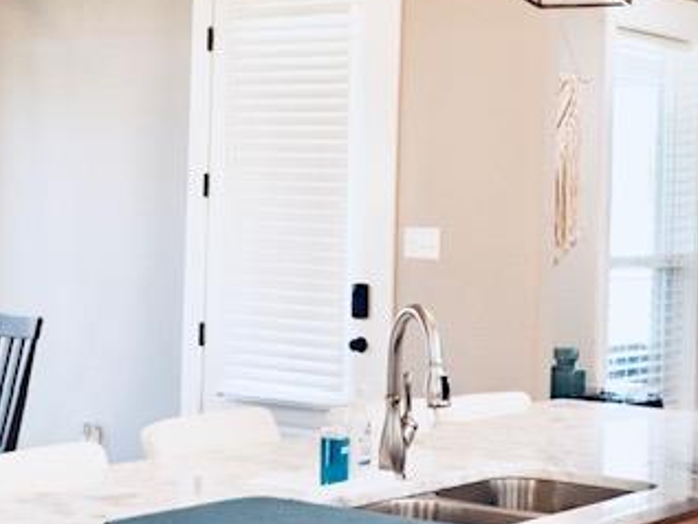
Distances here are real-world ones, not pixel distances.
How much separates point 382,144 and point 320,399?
1.03m

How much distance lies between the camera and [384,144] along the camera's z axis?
6091mm

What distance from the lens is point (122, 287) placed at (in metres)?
6.97

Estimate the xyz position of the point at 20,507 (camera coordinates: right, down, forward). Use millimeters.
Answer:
(-559, 418, 2755)

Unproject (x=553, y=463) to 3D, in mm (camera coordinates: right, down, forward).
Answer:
(440, 432, 3455)

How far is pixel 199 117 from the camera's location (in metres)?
6.60

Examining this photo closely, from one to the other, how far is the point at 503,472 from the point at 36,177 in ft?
14.1

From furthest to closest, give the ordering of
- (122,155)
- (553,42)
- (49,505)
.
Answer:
(122,155), (553,42), (49,505)

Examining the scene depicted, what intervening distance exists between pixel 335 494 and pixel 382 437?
1.05 ft

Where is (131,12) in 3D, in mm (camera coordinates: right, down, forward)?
(-941, -1079, 6880)

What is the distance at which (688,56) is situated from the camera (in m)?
7.33

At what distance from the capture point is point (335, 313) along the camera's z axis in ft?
20.5

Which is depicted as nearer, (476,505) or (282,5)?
(476,505)

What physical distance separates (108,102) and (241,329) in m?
1.24

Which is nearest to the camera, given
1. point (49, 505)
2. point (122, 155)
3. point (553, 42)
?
point (49, 505)

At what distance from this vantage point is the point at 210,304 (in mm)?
6610

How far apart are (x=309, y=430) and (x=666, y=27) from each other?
7.82 feet

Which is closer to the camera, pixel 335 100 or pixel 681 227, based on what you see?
pixel 335 100

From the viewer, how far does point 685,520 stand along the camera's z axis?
10.4 feet

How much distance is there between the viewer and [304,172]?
6305 mm

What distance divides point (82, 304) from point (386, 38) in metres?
1.98

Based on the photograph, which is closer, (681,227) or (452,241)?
(452,241)

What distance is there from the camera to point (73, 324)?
7.12m
